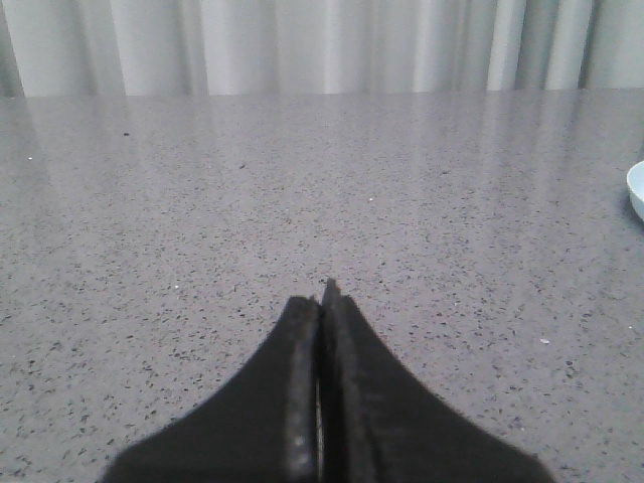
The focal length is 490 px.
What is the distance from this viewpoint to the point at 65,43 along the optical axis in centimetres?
71.8

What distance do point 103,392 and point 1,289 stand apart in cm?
11.9

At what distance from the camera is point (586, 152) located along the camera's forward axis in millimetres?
462

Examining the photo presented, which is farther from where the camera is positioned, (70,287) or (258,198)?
(258,198)

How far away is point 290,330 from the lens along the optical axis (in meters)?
0.100

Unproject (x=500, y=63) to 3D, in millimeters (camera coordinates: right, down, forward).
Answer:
(256, -223, 715)

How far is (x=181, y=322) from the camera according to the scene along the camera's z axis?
0.246 m

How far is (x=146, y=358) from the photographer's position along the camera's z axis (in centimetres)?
22.4

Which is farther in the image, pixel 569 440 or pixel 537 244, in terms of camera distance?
pixel 537 244

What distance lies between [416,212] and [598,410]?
0.184 m

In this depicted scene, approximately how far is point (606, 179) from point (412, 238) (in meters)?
0.195

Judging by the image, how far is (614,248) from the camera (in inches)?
11.88

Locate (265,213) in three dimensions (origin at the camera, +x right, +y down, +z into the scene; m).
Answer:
(-0.042, -0.004, 0.358)

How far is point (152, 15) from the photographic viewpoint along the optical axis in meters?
0.699

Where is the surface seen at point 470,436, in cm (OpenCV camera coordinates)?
(1.9, 2.8, 6.5)

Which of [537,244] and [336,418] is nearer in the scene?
[336,418]

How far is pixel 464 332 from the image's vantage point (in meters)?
0.236

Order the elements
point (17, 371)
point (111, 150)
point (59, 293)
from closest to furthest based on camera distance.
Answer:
1. point (17, 371)
2. point (59, 293)
3. point (111, 150)

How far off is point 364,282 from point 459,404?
0.092m

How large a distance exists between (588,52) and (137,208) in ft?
2.254

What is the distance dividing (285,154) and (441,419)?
0.423 meters

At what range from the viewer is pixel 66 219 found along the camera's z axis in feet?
1.175

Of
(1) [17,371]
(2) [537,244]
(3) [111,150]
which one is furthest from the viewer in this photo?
(3) [111,150]
